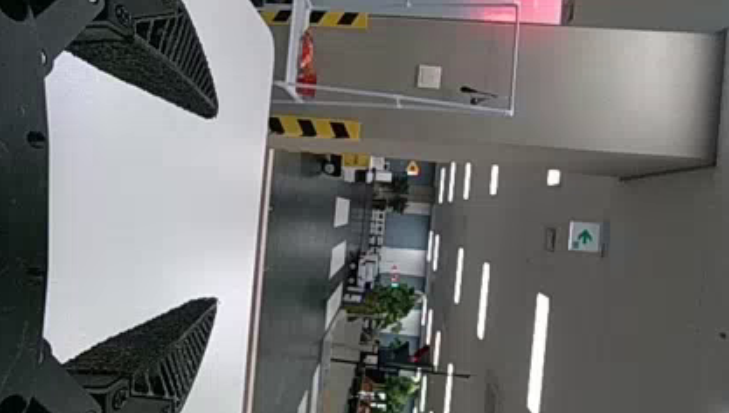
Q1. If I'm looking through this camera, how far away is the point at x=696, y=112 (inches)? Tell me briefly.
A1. The point at x=696, y=112 sits 77.8in from the camera.

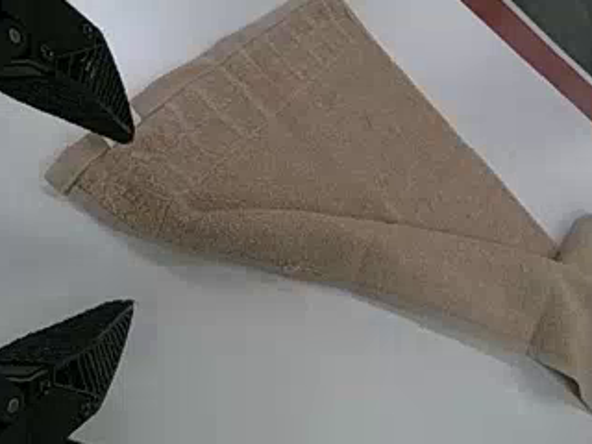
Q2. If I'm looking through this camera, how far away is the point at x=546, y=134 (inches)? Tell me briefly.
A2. The point at x=546, y=134 sits 21.1in from the camera.

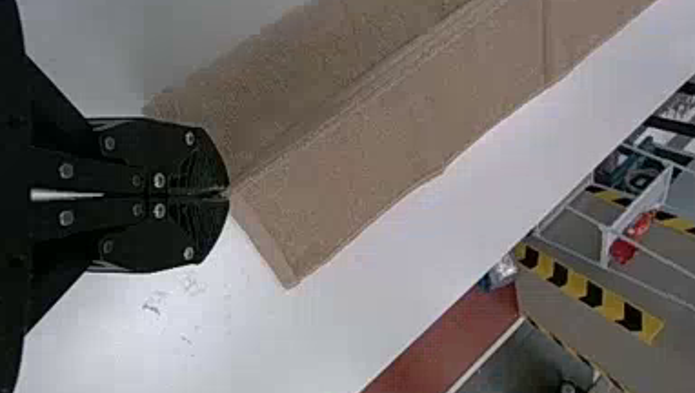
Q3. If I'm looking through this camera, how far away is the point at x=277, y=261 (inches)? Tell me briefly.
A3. The point at x=277, y=261 sits 14.1in from the camera.

